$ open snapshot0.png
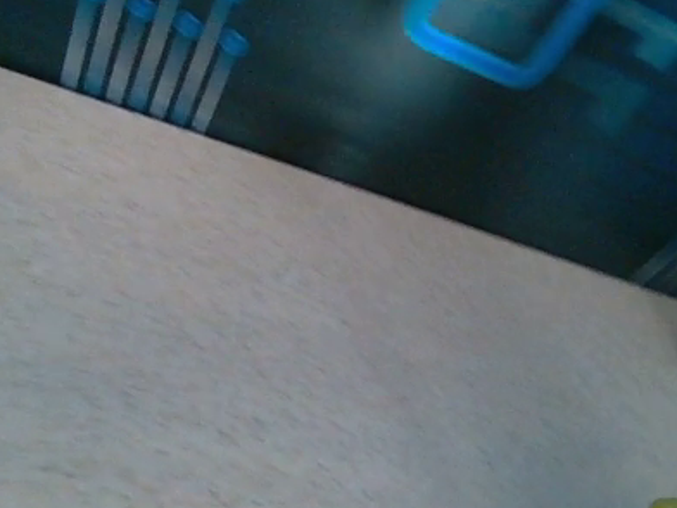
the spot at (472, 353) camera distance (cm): 54.3
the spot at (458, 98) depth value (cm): 57.7
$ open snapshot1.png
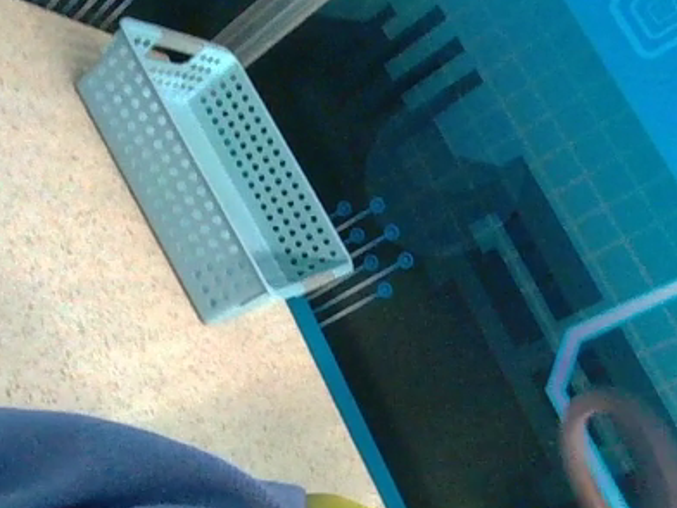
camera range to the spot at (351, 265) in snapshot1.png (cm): 75.1
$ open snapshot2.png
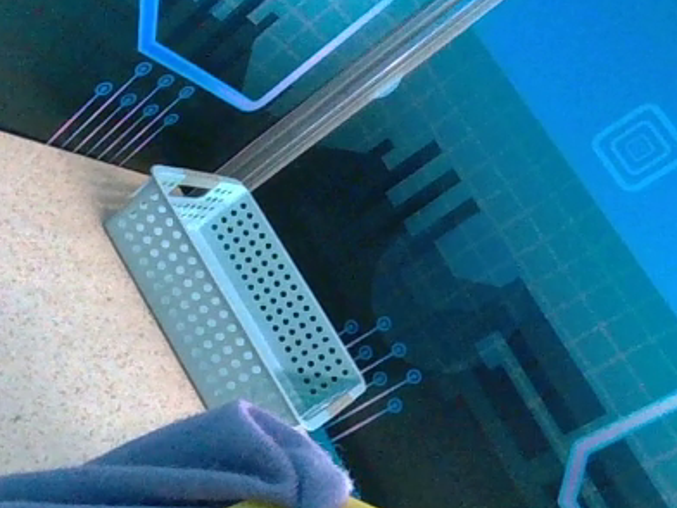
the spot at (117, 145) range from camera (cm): 73.5
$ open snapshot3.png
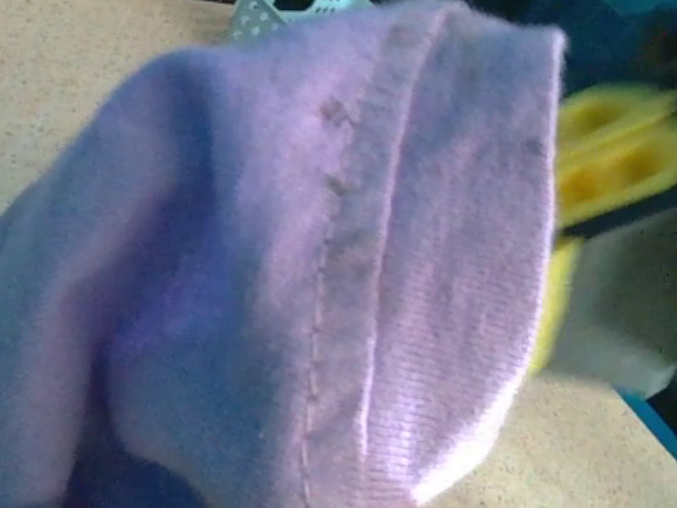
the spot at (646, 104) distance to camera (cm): 15.0
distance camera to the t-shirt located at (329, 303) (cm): 6.2
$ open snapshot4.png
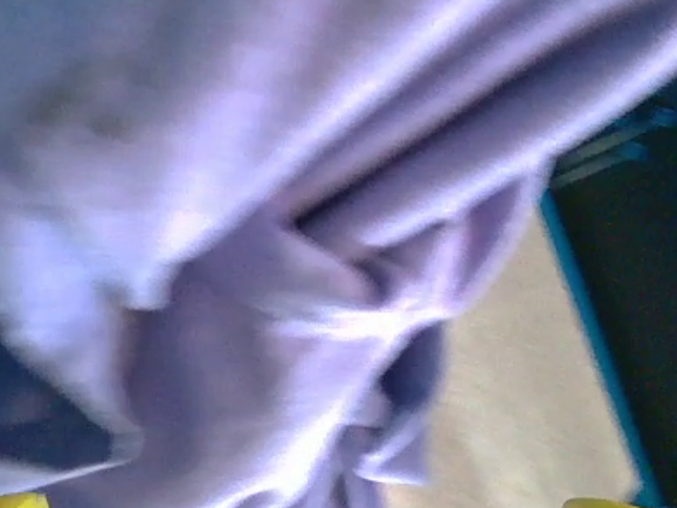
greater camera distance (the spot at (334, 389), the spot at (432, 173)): spot at (334, 389)
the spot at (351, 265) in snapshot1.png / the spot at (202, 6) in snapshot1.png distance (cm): 34.8
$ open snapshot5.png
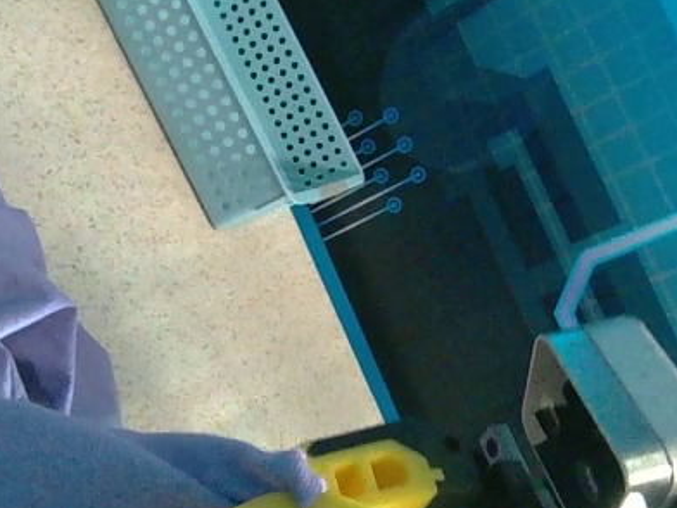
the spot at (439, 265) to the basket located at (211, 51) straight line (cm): 34.7
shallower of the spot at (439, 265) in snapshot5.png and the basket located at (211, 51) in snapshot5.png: basket located at (211, 51) in snapshot5.png
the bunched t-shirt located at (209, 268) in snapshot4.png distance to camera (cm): 13.8
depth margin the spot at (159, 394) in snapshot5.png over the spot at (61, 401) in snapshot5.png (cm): 14.0
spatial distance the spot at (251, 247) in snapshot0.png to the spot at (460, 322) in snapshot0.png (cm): 18.6
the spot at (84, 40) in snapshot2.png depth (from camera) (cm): 58.1
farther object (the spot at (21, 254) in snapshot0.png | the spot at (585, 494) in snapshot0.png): spot at (585, 494) in snapshot0.png
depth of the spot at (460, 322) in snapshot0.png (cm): 56.2
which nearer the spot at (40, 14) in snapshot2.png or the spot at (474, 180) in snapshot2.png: spot at (40, 14) in snapshot2.png
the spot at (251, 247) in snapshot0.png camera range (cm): 50.5
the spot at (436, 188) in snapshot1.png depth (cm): 76.7
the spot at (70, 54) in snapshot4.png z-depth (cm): 10.4
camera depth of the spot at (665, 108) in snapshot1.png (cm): 66.8
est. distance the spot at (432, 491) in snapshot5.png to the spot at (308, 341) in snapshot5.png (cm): 46.9
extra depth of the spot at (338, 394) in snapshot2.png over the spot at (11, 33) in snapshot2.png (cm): 20.6
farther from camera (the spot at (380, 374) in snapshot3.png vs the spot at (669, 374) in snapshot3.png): spot at (669, 374) in snapshot3.png
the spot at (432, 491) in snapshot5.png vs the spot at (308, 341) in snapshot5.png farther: spot at (308, 341) in snapshot5.png
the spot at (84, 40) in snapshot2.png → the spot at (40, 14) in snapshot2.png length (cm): 5.1
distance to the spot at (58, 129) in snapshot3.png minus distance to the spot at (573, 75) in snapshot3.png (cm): -27.0
